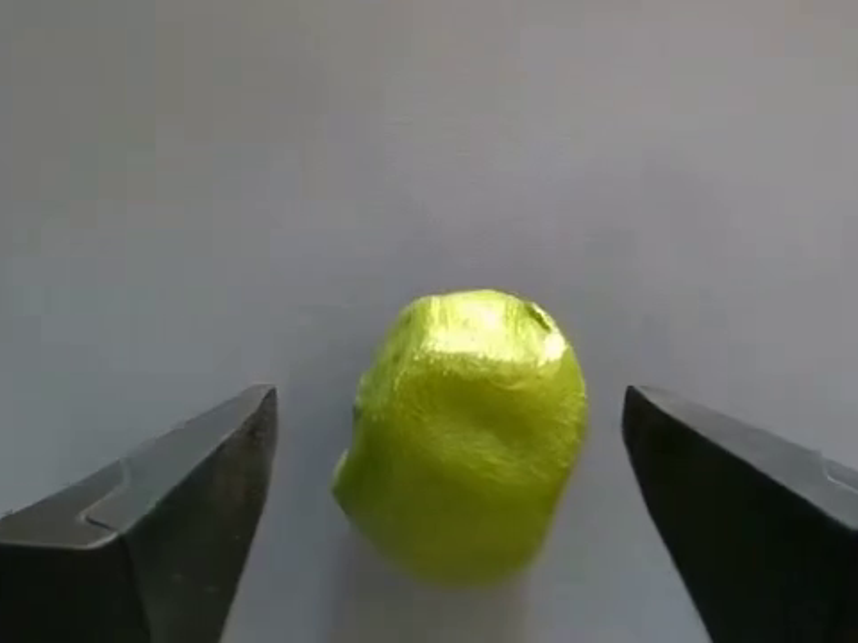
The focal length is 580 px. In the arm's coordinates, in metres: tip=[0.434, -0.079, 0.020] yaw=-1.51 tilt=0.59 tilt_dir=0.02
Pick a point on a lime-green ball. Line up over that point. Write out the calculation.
Lime-green ball: at (463, 438)
Going straight down, the gripper lands at: (469, 420)
Offset right in the picture ≈ -0.002 m
Offset up in the picture ≈ -0.004 m
Picture right, in the arm's axes = (cos(yaw), sin(yaw)) = (cos(-1.51), sin(-1.51)) = (0.061, -0.998)
Picture up, in the arm's axes = (-sin(yaw), cos(yaw)) = (0.998, 0.061)
Move = offset right × picture right + offset up × picture up = -0.002 × (0.061, -0.998) + (-0.004) × (0.998, 0.061) = (-0.004, 0.002) m
New position = tip + move = (0.434, -0.079) + (-0.004, 0.002) = (0.430, -0.077) m
Distance to move = √((-0.004)² + 0.002²) = 0.004 m
Lined up already (within 0.02 m)? 0.004 < 0.02, so yes
